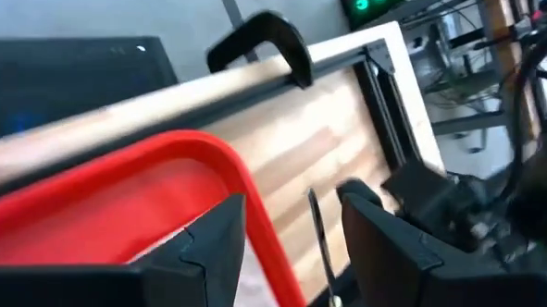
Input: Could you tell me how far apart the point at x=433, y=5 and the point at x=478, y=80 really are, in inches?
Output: Around 49.7 in
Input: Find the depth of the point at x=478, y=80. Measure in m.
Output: Around 2.234 m
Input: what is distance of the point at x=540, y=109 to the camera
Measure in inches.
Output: Around 48.7 in
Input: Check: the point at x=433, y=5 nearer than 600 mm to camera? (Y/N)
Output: N
